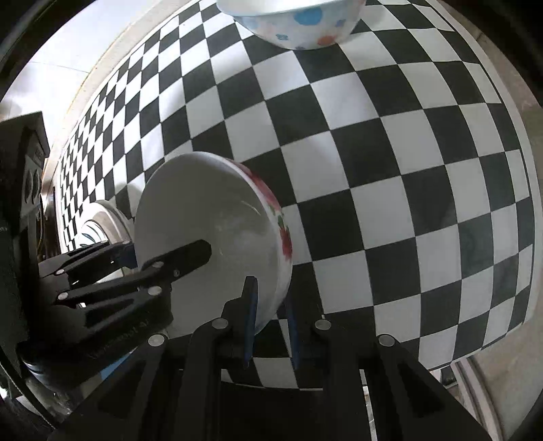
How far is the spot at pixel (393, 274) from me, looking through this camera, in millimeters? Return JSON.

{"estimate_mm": 149}

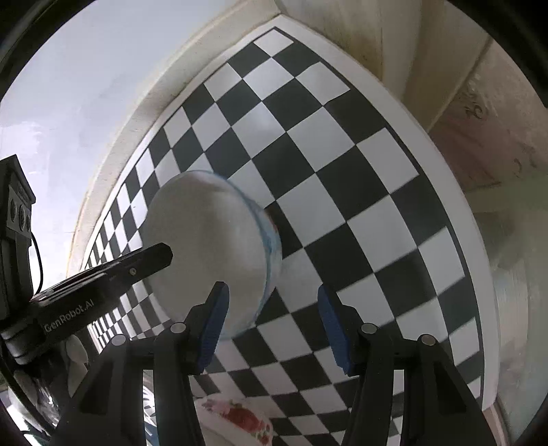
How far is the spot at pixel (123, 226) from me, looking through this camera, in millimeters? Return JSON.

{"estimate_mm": 287}

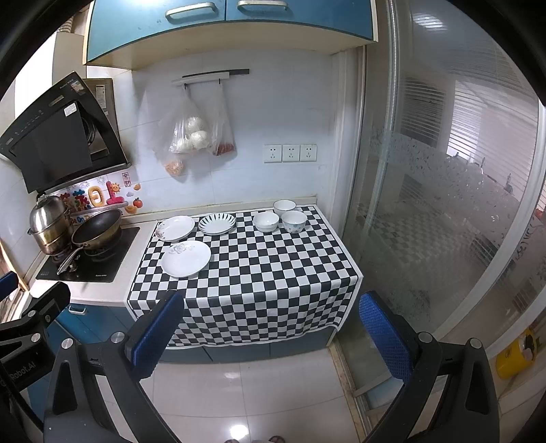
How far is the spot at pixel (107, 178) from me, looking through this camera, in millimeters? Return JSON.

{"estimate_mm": 921}

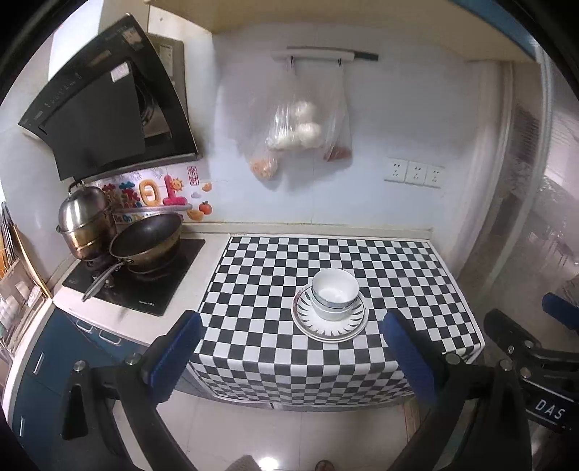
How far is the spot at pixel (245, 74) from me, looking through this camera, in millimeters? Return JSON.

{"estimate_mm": 593}

